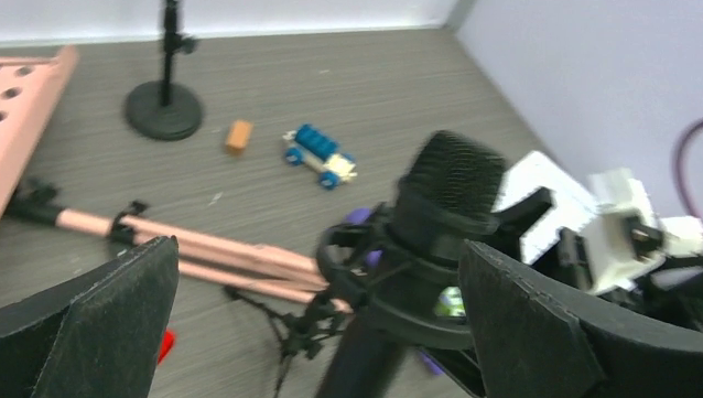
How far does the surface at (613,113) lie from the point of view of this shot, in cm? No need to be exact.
The surface at (613,113) sits about 88 centimeters away.
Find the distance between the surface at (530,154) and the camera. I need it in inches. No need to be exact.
37 inches, roughly.
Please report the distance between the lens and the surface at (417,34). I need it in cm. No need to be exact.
The depth is 106 centimeters.
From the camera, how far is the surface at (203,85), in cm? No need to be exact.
Roughly 75 centimeters.
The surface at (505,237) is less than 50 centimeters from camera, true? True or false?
true
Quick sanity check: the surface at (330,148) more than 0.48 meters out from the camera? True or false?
true
